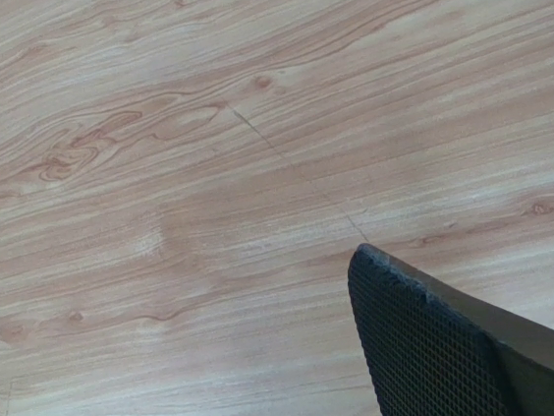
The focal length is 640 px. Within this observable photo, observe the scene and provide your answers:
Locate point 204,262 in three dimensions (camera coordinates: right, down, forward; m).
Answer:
(-0.043, 0.031, 0.366)

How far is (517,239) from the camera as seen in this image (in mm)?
329

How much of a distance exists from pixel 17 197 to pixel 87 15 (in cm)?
13.5

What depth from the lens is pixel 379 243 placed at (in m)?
0.344

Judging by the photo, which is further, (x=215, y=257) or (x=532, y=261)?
(x=215, y=257)

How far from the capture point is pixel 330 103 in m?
0.364

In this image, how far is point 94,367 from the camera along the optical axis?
371 mm

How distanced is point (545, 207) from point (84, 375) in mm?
266

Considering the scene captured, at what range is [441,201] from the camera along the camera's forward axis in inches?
13.41

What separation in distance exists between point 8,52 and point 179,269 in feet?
0.693

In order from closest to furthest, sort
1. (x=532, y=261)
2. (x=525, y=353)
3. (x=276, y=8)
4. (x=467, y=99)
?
(x=525, y=353), (x=532, y=261), (x=467, y=99), (x=276, y=8)

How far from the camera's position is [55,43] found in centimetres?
42.1

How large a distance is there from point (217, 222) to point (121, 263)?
0.066 meters

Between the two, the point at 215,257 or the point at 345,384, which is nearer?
the point at 345,384

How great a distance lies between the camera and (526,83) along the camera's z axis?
1.118ft

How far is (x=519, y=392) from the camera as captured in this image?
8.5 centimetres

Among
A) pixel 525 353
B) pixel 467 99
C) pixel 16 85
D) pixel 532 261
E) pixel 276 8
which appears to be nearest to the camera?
pixel 525 353

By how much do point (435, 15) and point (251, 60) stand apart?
0.341 ft

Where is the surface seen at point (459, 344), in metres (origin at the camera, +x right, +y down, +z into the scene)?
(0.026, 0.020, 0.100)

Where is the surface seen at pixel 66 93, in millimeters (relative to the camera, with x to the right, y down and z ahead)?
(-143, -77, 411)

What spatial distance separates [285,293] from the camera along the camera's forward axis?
351mm

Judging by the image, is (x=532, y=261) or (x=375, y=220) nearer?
(x=532, y=261)

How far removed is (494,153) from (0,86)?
324 mm
